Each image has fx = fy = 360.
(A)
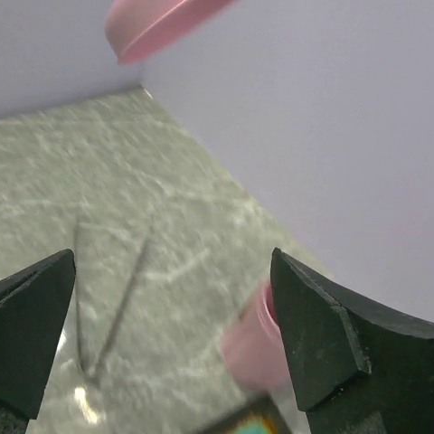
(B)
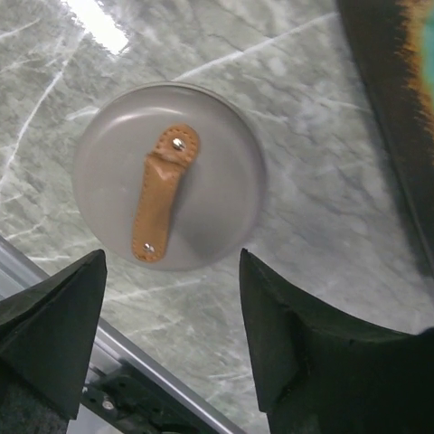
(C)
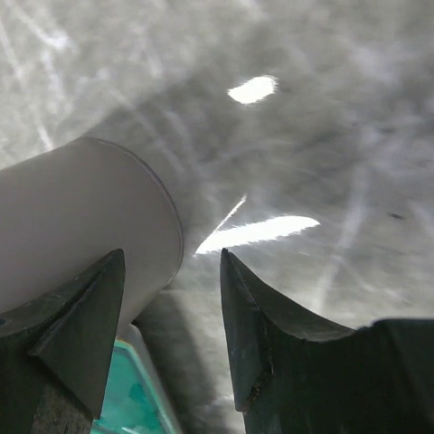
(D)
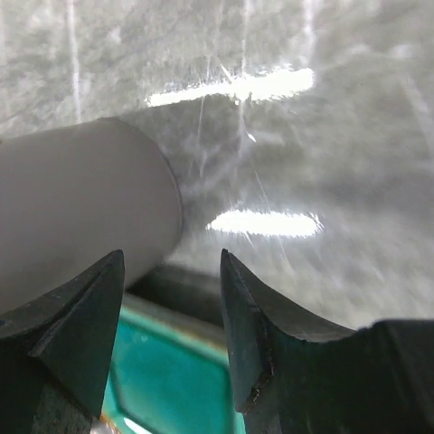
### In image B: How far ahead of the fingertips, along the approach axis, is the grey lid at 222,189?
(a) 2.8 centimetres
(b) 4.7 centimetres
b

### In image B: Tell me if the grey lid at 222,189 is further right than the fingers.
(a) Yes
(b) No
a

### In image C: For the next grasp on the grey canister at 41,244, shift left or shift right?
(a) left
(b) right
a

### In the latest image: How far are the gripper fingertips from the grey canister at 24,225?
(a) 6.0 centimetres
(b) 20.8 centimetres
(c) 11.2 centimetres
a

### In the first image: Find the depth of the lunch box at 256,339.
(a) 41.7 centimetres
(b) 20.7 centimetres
a

